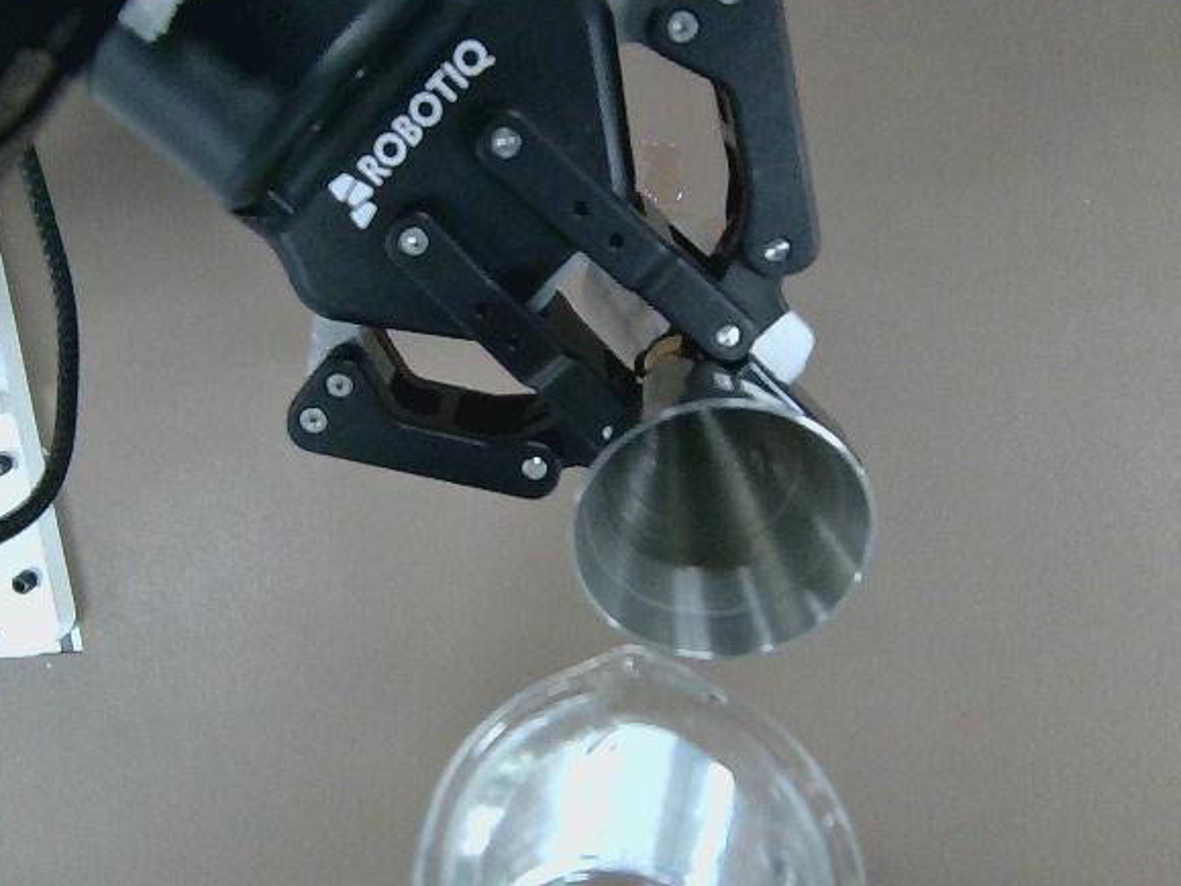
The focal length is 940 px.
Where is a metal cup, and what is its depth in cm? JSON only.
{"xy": [725, 517], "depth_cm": 17.9}
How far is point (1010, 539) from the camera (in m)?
0.400
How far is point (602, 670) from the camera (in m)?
0.441
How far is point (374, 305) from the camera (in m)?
0.191
